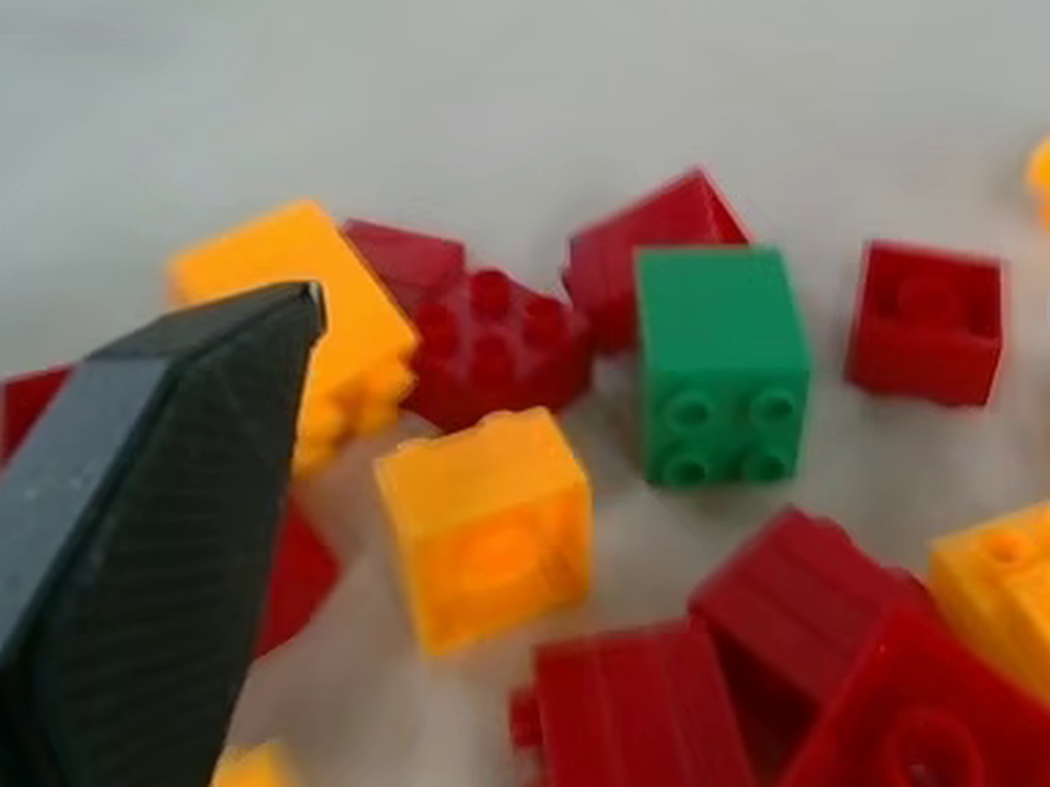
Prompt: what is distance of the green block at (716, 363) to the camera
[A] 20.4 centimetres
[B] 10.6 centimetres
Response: A

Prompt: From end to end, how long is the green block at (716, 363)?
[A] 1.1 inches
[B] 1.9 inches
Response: B

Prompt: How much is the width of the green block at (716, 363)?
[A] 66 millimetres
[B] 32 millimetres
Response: B

